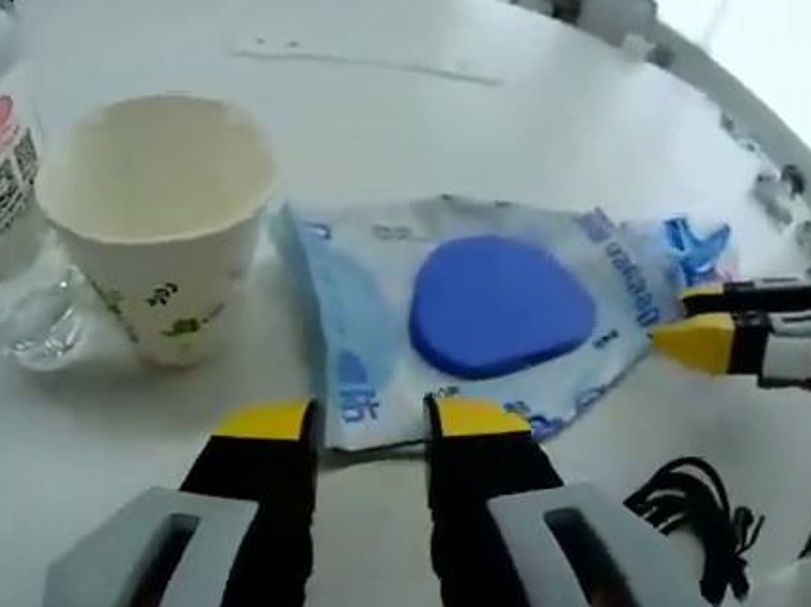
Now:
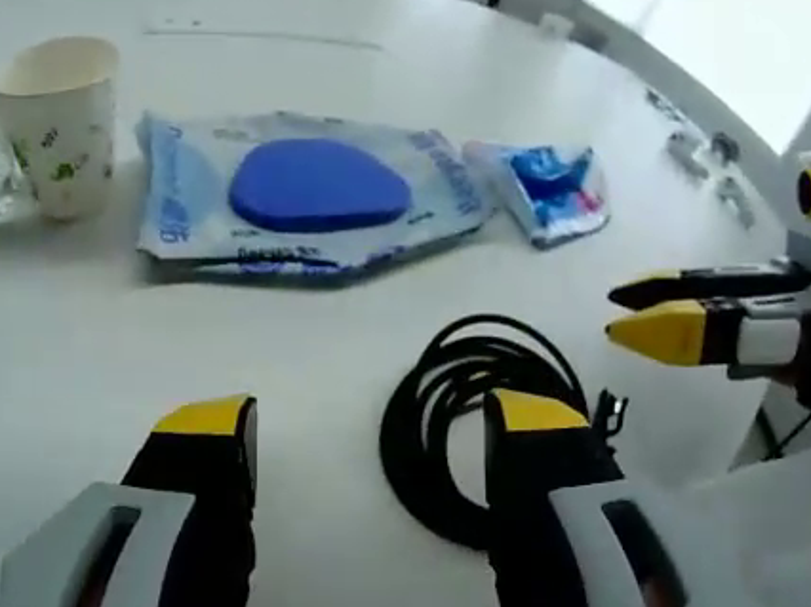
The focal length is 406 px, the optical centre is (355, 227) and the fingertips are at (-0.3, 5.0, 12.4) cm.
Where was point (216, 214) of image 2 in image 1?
[400, 364]
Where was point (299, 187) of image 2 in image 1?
[490, 314]
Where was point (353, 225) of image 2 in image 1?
[545, 358]
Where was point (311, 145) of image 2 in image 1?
[488, 245]
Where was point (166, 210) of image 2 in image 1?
[344, 371]
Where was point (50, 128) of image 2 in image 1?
[164, 283]
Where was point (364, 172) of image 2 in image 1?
[549, 282]
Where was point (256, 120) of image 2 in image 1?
[420, 209]
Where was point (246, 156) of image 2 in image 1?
[421, 270]
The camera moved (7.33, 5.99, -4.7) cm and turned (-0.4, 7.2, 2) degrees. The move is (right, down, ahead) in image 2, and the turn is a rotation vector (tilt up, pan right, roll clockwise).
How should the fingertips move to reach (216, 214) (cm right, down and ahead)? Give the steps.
Same point in image 1: (400, 364)
Lens distortion: small
Without the rotation = (400, 364) rotated by (0.4, -7.2, -2) degrees = (353, 359)
Parallax in y = 359 - 214 = 145 px
Pixels from centre = 359 - 227 = 132 px
Depth = (focal length * move down - pixels from centre * move ahead) / parallax = (406 * 5.99 - 132 * (-4.7)) / 145 = (2431.94 - (-620.4)) / 145 = 3052.34 / 145 = 21.1 cm
Right of the camera ≈ -7.6 cm
Down from the camera ≈ -0.8 cm
From the fingertips = (right, down, depth) - fingertips = (-7.6, -0.8, 21.1) - (-0.3, 5.0, 12.4) = (-7.3, -5.8, 8.7) cm
Between the fingers? no
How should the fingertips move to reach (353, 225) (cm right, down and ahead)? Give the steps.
Same point in image 1: (545, 358)
Lens distortion: too large to triangulate
Depth by eye ≈ 22.8 cm
Right of the camera = (x - centre x) * depth / focal length = (353 - 355) * 22.8 / 406 = -0.1 cm
Down from the camera = (y - centre y) * depth / focal length = (225 - 227) * 22.8 / 406 = -0.1 cm
From the fingertips = (right, down, depth) - fingertips = (-0.1, -0.1, 22.8) - (-0.3, 5.0, 12.4) = (0.2, -5.1, 10.4) cm
Between the fingers? no
